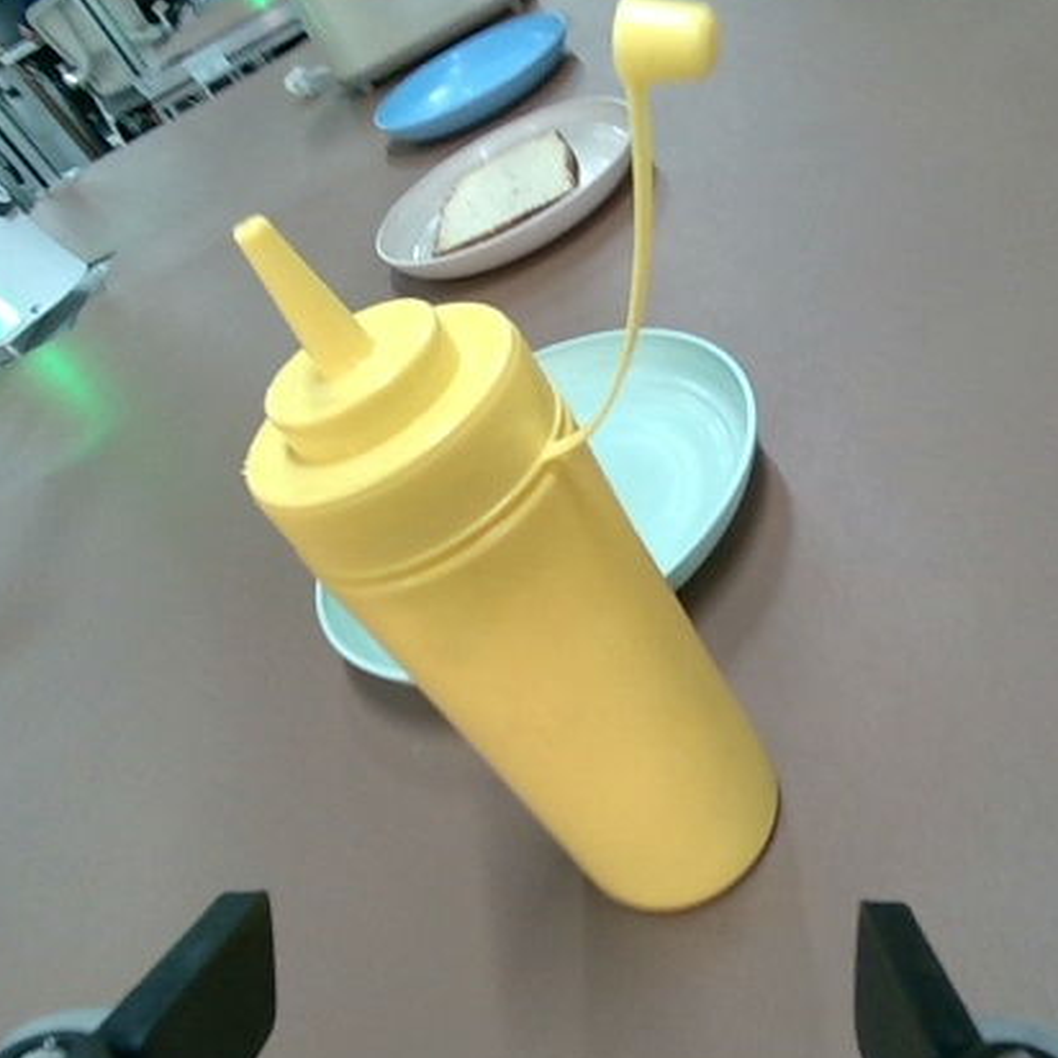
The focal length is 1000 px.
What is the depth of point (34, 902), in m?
0.395
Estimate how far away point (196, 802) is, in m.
0.395
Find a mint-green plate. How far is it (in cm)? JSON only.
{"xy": [676, 435], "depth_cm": 41.7}
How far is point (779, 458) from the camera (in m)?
0.393
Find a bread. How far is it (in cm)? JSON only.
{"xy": [522, 178], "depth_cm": 67.7}
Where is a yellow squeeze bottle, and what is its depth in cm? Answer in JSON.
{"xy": [419, 460], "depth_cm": 17.5}
